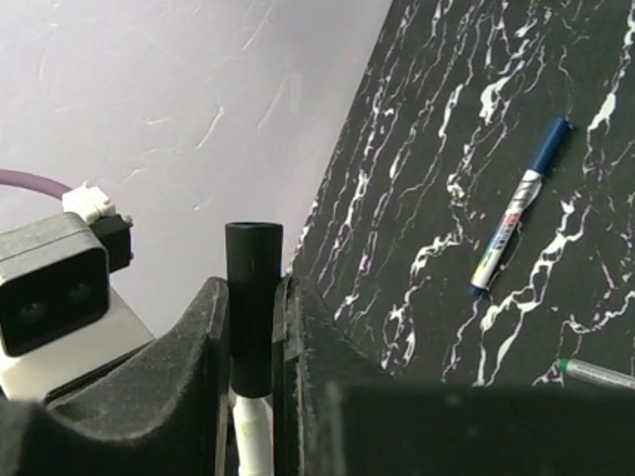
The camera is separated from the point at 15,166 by 26.6 in.
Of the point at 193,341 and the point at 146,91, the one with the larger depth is the point at 146,91.
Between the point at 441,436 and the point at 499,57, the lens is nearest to the point at 441,436.
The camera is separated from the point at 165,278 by 30.1 in.
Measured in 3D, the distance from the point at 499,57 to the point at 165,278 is 17.6 in.
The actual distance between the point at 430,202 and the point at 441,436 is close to 21.6 in.
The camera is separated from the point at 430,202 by 22.5 in.
